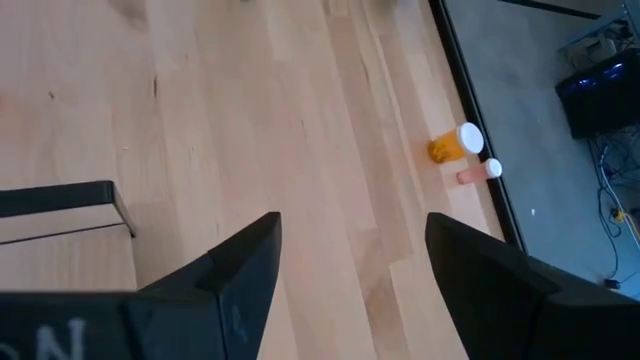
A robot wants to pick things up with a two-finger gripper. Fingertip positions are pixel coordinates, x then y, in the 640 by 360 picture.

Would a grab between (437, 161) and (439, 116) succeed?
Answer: No

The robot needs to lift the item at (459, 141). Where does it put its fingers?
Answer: [[446, 124], [465, 164]]

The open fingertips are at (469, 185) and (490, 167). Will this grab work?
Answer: Yes

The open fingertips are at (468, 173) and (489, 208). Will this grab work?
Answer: No

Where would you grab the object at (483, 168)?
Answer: [[472, 158], [483, 187]]

